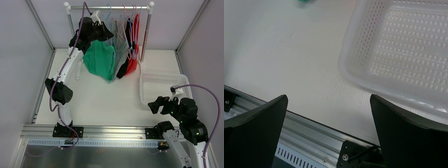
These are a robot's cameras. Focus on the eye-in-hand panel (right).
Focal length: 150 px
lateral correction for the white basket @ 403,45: right
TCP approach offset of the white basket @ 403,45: 204 millimetres
